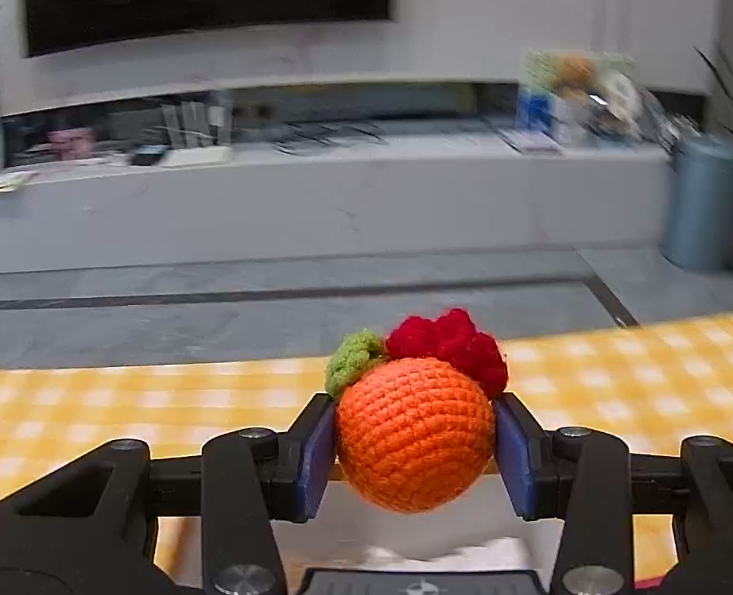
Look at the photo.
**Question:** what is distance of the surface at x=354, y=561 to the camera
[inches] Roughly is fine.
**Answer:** 14 inches

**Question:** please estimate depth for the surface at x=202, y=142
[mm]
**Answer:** 1782 millimeters

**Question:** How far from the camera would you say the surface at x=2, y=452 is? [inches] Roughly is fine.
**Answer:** 19 inches

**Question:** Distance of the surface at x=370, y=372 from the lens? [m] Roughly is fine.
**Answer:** 0.15 meters

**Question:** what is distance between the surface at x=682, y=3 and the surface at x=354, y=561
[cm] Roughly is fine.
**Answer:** 206 centimeters

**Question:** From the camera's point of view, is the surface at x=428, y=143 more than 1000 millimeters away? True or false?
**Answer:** True

